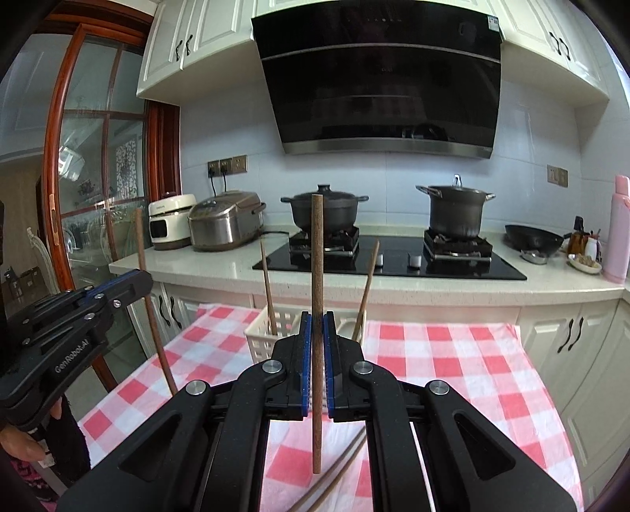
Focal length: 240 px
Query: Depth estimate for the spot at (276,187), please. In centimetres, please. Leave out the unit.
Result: 114.8
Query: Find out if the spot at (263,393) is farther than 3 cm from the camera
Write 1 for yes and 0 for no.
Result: 1
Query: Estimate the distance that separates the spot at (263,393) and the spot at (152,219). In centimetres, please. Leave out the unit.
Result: 115.9
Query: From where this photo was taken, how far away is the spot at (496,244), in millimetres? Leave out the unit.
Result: 837
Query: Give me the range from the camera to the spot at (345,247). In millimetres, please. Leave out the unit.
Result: 769
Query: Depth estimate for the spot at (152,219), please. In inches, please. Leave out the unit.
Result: 36.5
